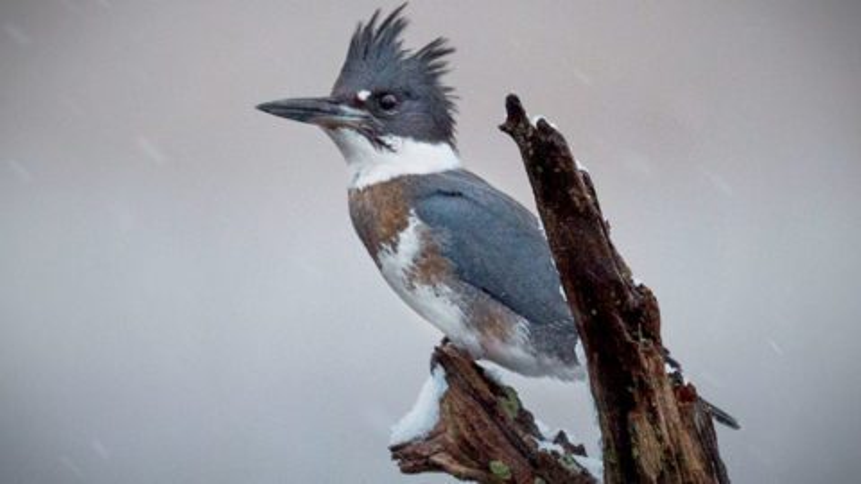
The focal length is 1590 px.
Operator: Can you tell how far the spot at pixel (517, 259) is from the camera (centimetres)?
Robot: 87
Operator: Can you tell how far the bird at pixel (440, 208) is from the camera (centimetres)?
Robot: 89
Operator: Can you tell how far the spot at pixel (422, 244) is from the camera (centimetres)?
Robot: 87
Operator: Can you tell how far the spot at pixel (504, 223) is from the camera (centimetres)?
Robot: 88
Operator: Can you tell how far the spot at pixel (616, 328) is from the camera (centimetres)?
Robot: 65
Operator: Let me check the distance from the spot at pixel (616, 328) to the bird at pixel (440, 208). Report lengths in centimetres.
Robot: 25
